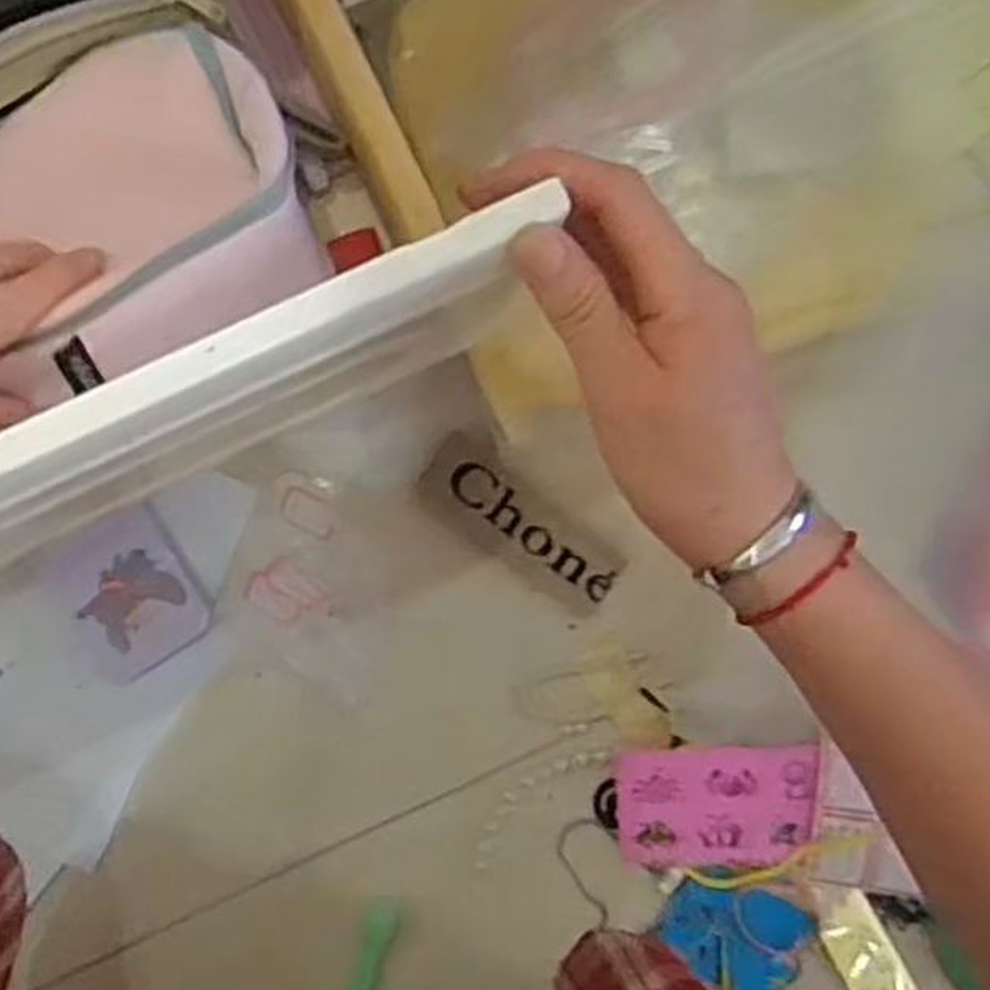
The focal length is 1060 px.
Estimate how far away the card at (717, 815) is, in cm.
55.4
